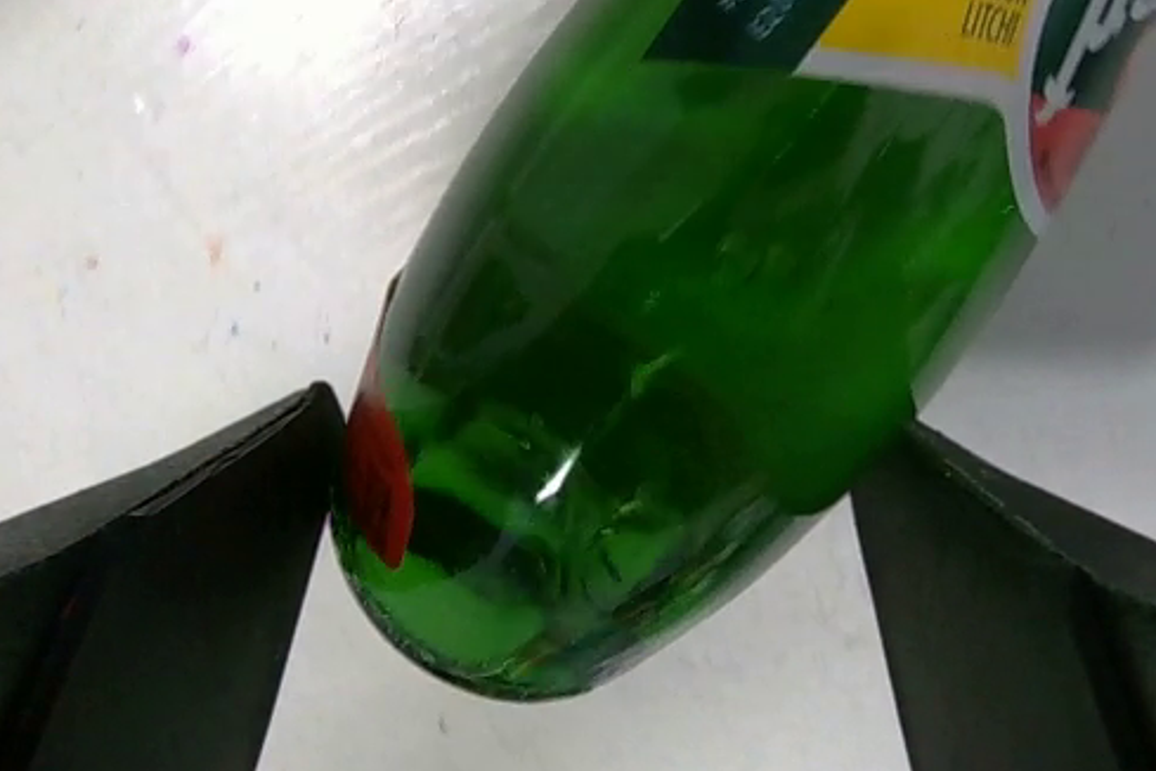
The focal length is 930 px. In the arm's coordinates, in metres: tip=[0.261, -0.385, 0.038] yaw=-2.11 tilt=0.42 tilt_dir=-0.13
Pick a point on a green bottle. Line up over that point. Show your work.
Green bottle: pixel (774, 204)
Going straight down, the gripper lands at: (590, 413)
Error right in the picture ≈ 0.026 m
Error up in the picture ≈ 0.052 m
Picture right, in the arm's axes = (cos(yaw), sin(yaw)) = (cos(-2.11), sin(-2.11)) = (-0.513, -0.858)
Picture up, in the arm's axes = (-sin(yaw), cos(yaw)) = (0.858, -0.513)
Move = error right * picture right + error up * picture up = 0.026 * (-0.513, -0.858) + 0.052 * (0.858, -0.513) = (0.031, -0.049) m
Goal = tip + move = (0.261, -0.385) + (0.031, -0.049) = (0.292, -0.434) m
Distance to move = sqrt(0.031^2 + (-0.049)^2) = 0.058 m
Lined up to begin with (within 0.02 m)? 0.058 >= 0.02, so no
